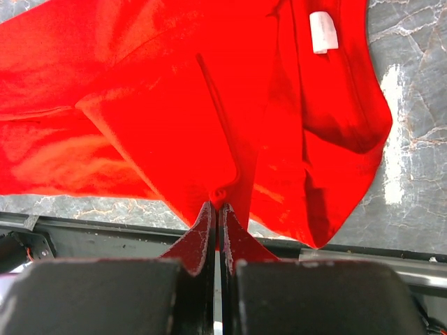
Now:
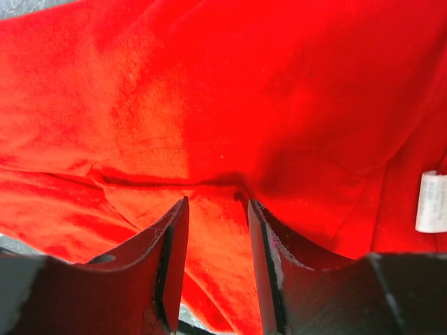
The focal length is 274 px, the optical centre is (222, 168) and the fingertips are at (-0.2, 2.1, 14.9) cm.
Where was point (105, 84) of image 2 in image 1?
[108, 18]
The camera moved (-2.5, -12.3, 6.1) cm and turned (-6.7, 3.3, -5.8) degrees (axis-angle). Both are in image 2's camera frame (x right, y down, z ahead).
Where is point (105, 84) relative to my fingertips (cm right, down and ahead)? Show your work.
Same point in image 1: (108, 18)
Lens distortion: small
With the camera's turn undone = (108, 18) rotated by (6.7, -3.3, 5.8) degrees = (98, -45)
Disparity in y = -45 - 84 = -129 px
Pixels from centre = -45 - 168 = -213 px
Depth = (focal length * move down - pixels from centre * move ahead) / disparity = (274 * (-12.3) - (-213) * 6.1) / (-129) = (-3370.2 - (-1299.3)) / (-129) = -2070.9 / (-129) = 16.1 cm
Right of the camera = (x - centre x) * depth / focal length = (105 - 222) * 16.1 / 274 = -6.9 cm
Down from the camera = (y - centre y) * depth / focal length = (84 - 168) * 16.1 / 274 = -4.9 cm
Offset = (right, down, depth) - fingertips = (-6.9, -4.9, 16.1) - (-0.2, 2.1, 14.9) = (-6.7, -7.0, 1.2) cm
If I closed now, would that point be between the fingertips? no
